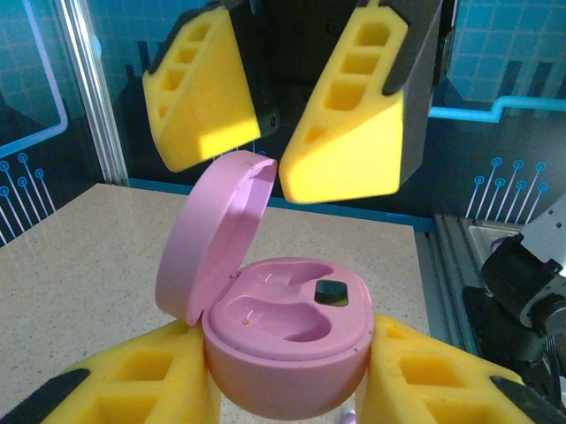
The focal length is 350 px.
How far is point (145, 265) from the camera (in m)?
0.555
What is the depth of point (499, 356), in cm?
40.3
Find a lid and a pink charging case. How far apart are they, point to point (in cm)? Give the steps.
Lid: at (217, 224), depth ~ 6.6 cm
Pink charging case: at (287, 321), depth ~ 7.5 cm
Difference in the image plane ~ 2.5 cm
Depth difference = 7.5 - 6.6 = 0.9 cm
Distance = sqrt(difference in the image plane**2 + depth difference**2) = sqrt(2.5**2 + 0.9**2) = 2.7 cm
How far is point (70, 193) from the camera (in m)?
0.721
